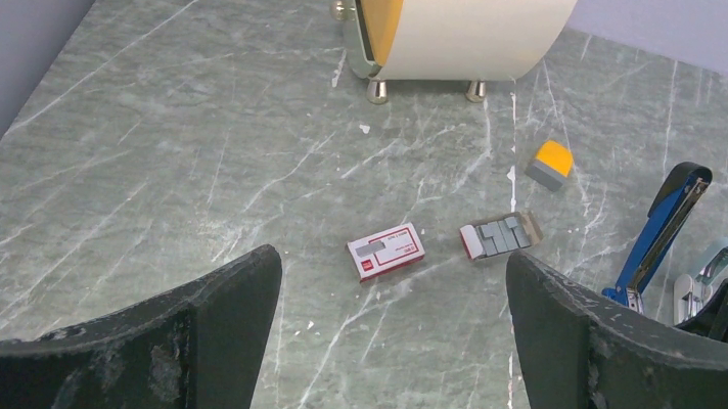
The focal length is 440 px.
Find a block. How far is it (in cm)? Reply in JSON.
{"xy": [550, 165], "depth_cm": 50.9}
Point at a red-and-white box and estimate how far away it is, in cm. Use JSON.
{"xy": [388, 250], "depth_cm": 42.5}
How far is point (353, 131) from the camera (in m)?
0.493
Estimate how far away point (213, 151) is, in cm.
44.4
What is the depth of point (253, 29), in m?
0.522
